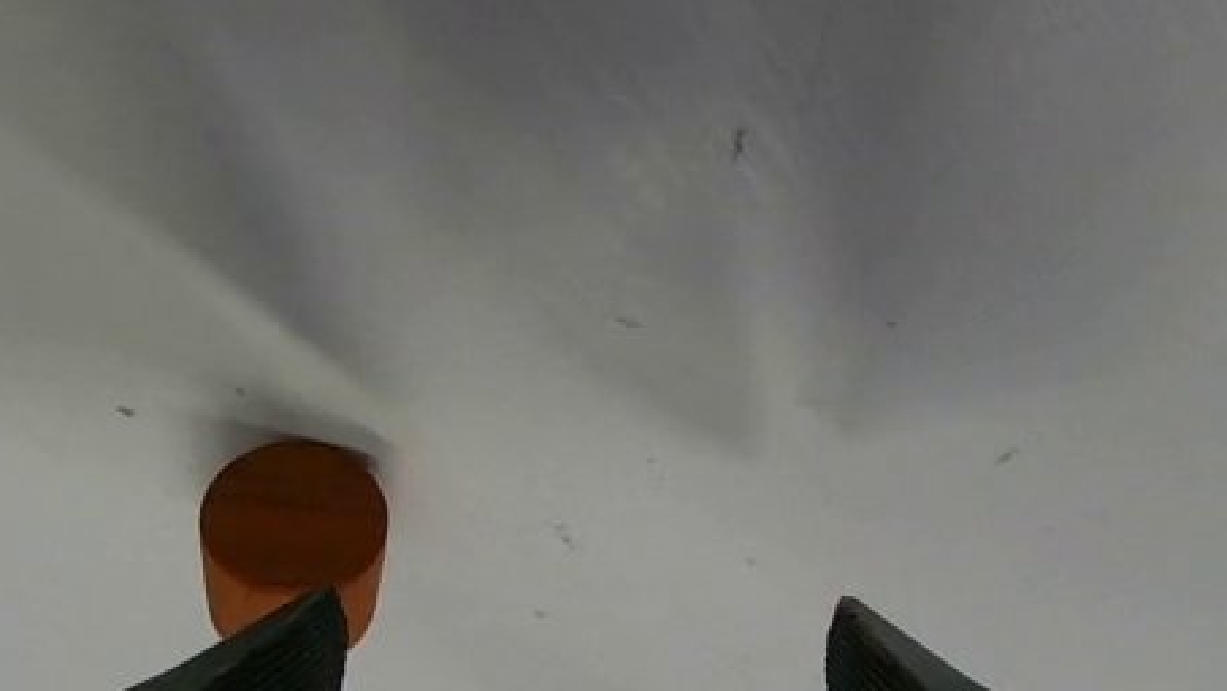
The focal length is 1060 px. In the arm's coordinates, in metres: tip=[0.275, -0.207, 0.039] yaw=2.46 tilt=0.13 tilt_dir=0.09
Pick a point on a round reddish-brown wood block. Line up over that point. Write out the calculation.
Round reddish-brown wood block: pixel (291, 516)
Spot straight below the gripper: (606, 423)
Error right in the image: about -0.049 m
Error up in the image: about -0.010 m
Image right, in the arm's axes = (cos(yaw), sin(yaw)) = (cos(2.46), sin(2.46)) = (-0.777, 0.630)
Image up, in the arm's axes = (-sin(yaw), cos(yaw)) = (-0.630, -0.777)
Move = error right * image right + error up * image up = -0.049 * (-0.777, 0.630) + (-0.010) * (-0.630, -0.777) = (0.044, -0.023) m
Target = tip + move = (0.275, -0.207) + (0.044, -0.023) = (0.319, -0.230) m
Distance to move = sqrt(0.044^2 + (-0.023)^2) = 0.050 m
Lined up before moving (within 0.02 m)? 0.050 >= 0.02, so no
